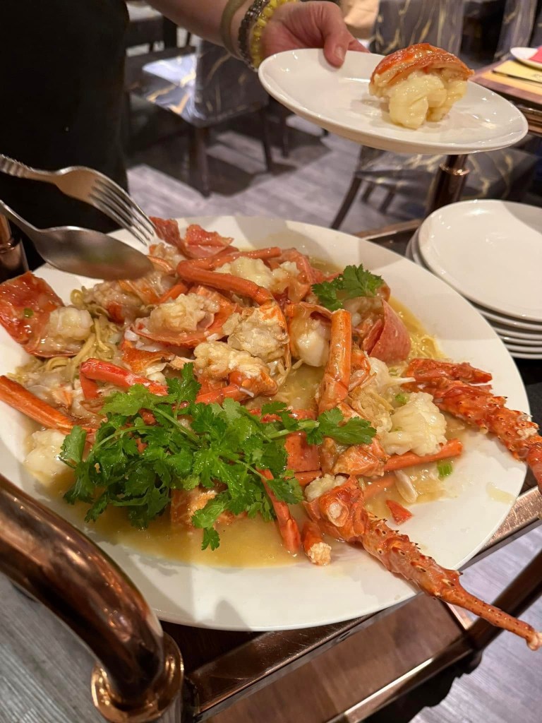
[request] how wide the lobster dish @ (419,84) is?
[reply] Edge to edge, the lobster dish @ (419,84) spans 78 millimetres.
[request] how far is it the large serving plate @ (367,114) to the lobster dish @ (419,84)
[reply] Taking depth into account, the large serving plate @ (367,114) and the lobster dish @ (419,84) are 42 millimetres apart.
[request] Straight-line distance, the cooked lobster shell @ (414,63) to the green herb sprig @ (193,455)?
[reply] The vector from the cooked lobster shell @ (414,63) to the green herb sprig @ (193,455) has a length of 334 millimetres.
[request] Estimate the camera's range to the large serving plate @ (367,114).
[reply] The camera sees the large serving plate @ (367,114) at a depth of 517 millimetres.
